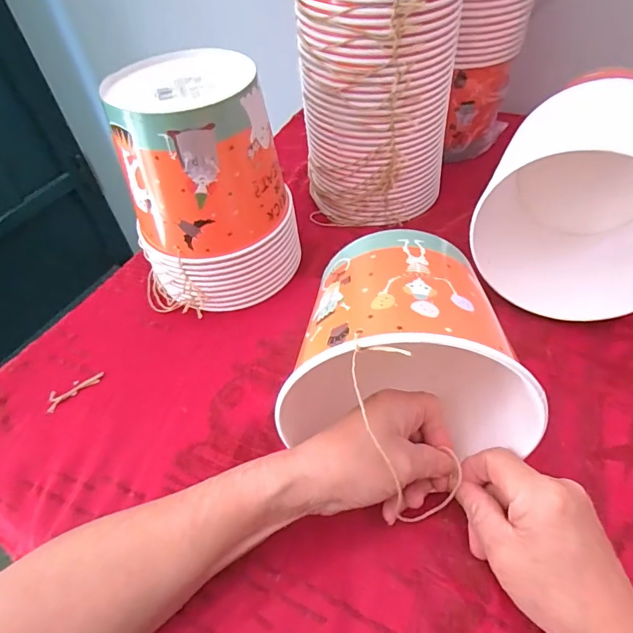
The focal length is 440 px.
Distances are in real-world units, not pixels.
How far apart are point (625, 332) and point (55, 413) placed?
526 mm

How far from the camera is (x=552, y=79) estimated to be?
23.86 inches

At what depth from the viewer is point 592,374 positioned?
38.0 cm

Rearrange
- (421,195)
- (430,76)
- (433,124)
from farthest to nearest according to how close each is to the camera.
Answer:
(421,195), (433,124), (430,76)

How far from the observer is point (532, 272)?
1.420 ft

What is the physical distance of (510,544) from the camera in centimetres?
25.5

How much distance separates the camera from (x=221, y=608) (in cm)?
28.6

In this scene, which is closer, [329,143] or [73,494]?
[73,494]

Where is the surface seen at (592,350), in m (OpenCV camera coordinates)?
(0.248, 0.030, 0.393)

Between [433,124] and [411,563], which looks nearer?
[411,563]

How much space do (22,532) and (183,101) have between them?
37.1 cm

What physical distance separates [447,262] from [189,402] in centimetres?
25.0

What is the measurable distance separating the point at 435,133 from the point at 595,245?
211mm

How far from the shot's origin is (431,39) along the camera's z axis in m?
0.41

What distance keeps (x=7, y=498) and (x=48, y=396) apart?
9.1 centimetres

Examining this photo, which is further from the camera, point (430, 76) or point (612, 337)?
point (430, 76)

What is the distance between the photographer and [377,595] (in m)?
0.29

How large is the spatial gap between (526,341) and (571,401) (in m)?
0.06

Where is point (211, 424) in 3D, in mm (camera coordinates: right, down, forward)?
(-90, 93, 375)

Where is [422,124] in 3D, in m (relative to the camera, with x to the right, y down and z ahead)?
(0.113, -0.204, 0.466)

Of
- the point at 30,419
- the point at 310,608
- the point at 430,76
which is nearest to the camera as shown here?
the point at 310,608

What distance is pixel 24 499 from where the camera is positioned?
1.151 ft

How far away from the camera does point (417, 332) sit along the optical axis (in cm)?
23.6
